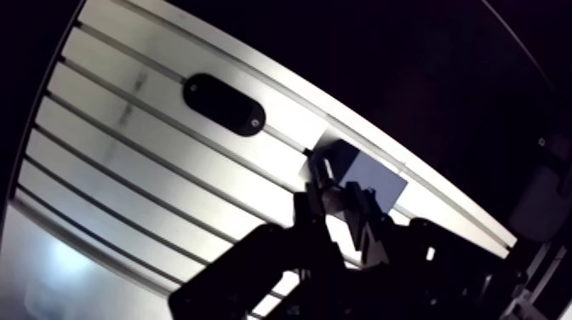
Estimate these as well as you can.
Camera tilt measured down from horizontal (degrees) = 74 deg
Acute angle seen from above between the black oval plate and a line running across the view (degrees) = 32 deg
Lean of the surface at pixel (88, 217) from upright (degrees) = 90 deg
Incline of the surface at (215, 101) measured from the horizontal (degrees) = 7 deg
